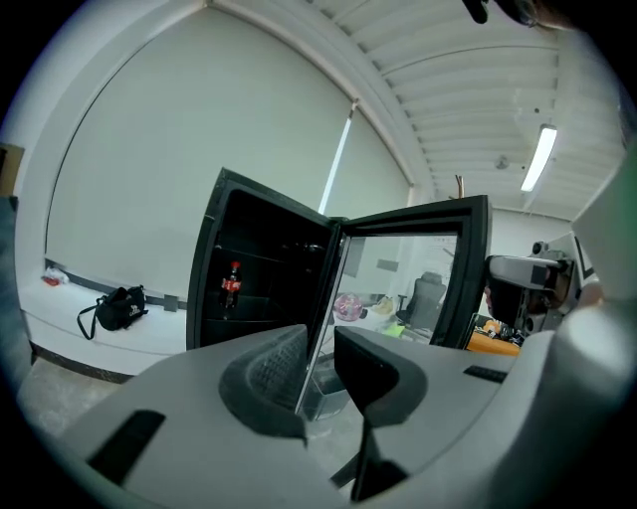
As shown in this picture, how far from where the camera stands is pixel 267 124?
759 millimetres

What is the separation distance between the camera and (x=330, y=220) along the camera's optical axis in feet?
1.501

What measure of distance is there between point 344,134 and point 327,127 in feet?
0.696

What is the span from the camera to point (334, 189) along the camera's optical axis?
3.997ft

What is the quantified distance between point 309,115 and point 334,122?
0.932ft

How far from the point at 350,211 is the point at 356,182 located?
1.003 feet

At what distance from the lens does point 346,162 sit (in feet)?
4.103

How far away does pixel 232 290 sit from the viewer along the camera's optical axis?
44.8 centimetres

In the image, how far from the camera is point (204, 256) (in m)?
0.258

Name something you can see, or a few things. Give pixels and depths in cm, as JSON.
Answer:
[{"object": "bottle", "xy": [232, 284], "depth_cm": 44.8}]

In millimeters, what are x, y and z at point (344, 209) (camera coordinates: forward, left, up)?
(1332, -219, 394)

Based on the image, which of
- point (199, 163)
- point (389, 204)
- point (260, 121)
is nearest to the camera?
point (199, 163)

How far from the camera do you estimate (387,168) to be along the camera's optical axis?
173.3 centimetres

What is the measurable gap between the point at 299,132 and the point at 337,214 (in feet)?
2.356

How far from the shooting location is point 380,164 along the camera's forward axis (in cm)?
161.8

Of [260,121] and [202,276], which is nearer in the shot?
[202,276]

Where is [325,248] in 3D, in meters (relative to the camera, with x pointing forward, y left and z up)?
(0.479, -0.016, 0.014)

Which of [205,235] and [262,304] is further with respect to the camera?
[262,304]
